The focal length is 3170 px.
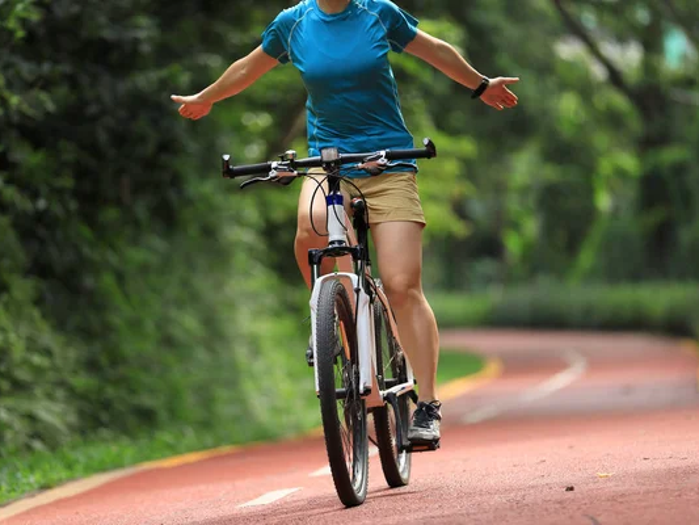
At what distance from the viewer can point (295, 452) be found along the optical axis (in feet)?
85.5

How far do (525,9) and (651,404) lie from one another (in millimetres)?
17350

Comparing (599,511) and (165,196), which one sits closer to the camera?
(599,511)

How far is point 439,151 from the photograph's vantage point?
2079 inches

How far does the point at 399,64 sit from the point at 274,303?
4.07m

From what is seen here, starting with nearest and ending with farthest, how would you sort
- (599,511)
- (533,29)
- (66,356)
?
(599,511), (66,356), (533,29)

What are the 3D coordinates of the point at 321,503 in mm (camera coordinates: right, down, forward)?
(-130, 1132, 14930)

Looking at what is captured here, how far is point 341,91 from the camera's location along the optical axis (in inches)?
562

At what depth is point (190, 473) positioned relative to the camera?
22.3 meters

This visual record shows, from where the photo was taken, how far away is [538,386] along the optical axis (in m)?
50.9

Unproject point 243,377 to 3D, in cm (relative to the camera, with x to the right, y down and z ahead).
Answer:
(-115, 124, 3438)

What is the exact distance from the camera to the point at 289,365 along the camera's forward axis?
44814 mm

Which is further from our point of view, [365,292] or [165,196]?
[165,196]

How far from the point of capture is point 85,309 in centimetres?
2855

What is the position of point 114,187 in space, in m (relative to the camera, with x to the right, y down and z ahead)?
(-2.01, -0.65, 27.21)

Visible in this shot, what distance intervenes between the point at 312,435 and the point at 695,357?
35674 mm

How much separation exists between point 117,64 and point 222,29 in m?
5.32

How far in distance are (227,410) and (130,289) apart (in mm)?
2694

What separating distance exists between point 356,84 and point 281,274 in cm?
3781

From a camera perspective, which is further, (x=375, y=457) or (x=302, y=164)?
(x=375, y=457)

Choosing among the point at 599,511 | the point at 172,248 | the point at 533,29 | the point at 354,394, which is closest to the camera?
the point at 599,511

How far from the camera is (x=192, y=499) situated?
17236 mm

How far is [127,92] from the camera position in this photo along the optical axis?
26.2 meters
